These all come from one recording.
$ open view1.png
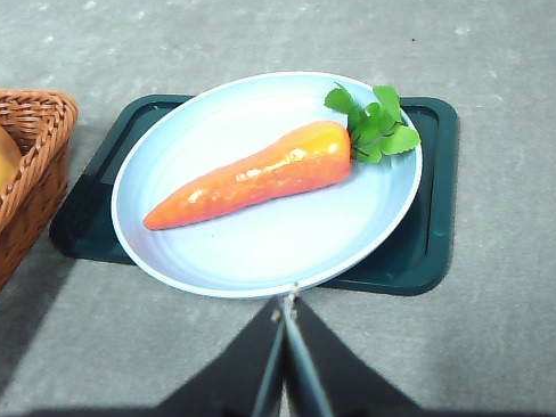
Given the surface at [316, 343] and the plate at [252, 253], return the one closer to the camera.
Should be the surface at [316, 343].

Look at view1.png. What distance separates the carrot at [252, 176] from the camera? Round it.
It's about 0.32 m away.

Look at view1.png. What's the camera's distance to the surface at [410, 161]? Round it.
Roughly 0.31 m from the viewpoint.

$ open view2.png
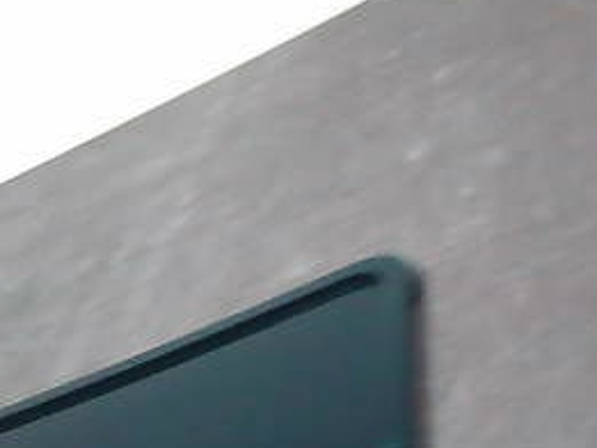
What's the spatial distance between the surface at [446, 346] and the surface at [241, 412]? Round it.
Around 0.08 m, point to point.

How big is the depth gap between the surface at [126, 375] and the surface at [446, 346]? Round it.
By about 0.09 m.

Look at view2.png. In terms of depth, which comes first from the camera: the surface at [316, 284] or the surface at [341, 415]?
Pretty sure it's the surface at [341, 415].

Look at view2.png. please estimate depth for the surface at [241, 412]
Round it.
Roughly 0.38 m from the viewpoint.

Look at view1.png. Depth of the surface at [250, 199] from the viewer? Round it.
Its depth is about 0.32 m.

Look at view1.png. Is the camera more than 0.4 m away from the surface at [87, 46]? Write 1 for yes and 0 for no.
1

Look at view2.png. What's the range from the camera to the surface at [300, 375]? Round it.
The surface at [300, 375] sits about 0.38 m away.

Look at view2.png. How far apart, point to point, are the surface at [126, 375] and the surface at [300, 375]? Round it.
My estimate is 0.10 m.

